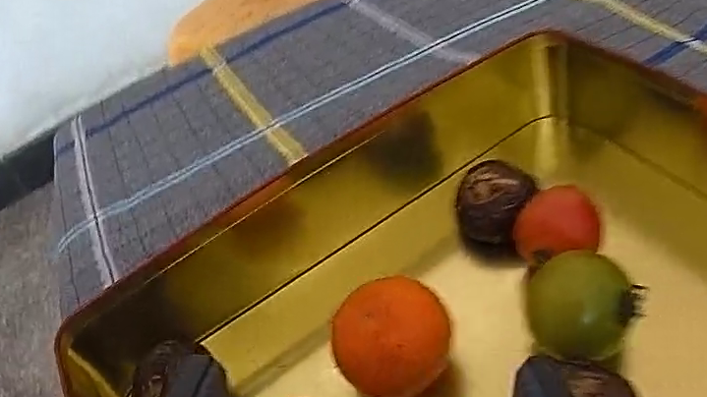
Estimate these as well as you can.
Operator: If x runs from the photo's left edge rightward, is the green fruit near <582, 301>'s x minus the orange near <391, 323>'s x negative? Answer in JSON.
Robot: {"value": "no"}
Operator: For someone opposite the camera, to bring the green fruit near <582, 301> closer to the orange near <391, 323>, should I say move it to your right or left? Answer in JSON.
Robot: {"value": "right"}
